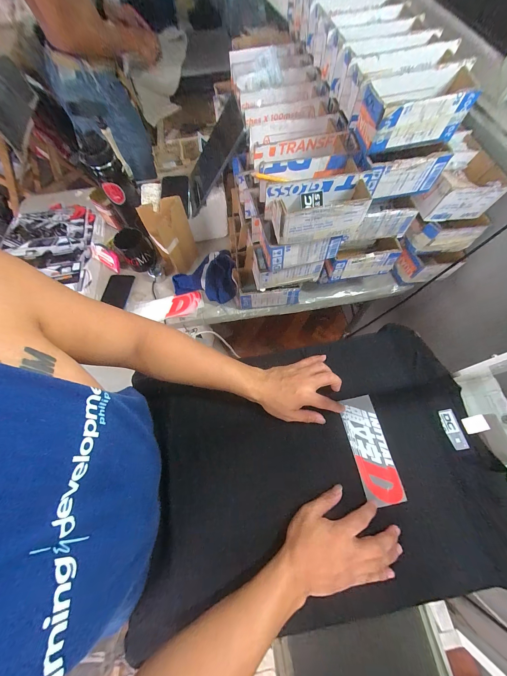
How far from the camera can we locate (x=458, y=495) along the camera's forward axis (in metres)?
0.412

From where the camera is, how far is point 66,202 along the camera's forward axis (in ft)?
2.929

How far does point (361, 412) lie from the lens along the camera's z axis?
0.444 metres

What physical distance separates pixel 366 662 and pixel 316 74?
1136mm

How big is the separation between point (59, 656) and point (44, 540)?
2.84 inches

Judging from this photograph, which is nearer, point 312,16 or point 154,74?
point 312,16

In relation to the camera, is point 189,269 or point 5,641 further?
point 189,269

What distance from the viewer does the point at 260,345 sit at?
1.479 m

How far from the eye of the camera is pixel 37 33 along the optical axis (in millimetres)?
1484

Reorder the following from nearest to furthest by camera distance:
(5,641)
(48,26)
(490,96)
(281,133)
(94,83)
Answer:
(5,641), (281,133), (490,96), (48,26), (94,83)

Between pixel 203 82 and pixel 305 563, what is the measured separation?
1603 millimetres

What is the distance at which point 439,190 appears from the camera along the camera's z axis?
20.41 inches

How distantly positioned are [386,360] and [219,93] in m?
0.857

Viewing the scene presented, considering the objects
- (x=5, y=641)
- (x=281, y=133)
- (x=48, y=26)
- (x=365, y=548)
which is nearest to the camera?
(x=5, y=641)

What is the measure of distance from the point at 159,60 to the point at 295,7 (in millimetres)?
757

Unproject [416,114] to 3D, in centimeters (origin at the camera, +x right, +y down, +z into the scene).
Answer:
(24.6, -33.7, 37.5)

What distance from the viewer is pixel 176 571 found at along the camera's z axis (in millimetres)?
370

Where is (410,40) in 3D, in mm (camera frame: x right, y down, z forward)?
(261, -494, 413)

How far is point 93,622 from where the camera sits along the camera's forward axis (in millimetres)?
203

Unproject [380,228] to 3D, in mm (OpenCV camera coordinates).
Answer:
(273, -235, 536)

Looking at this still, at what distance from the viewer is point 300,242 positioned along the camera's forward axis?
1.529 ft

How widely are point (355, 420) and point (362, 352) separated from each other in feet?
0.461

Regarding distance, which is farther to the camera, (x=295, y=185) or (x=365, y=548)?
(x=295, y=185)
